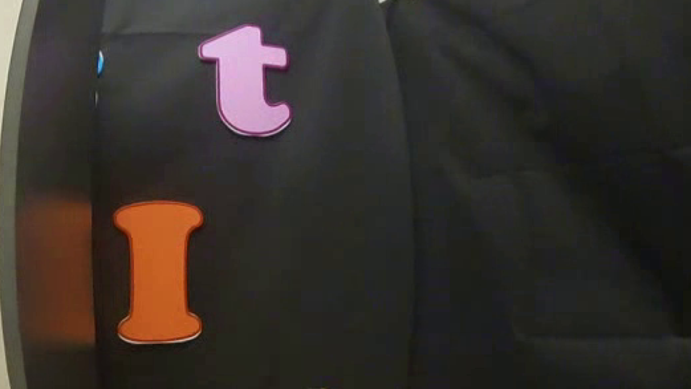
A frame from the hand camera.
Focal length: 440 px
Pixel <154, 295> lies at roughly 74.3 cm from the camera.
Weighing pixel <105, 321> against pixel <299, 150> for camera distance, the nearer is pixel <105, 321>.
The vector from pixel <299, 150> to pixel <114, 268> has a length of 49.0 cm.
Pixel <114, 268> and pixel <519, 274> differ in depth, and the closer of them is pixel <114, 268>.
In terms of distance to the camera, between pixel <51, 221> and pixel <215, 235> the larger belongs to pixel <215, 235>.
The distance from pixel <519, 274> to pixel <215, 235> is 65.1 cm.
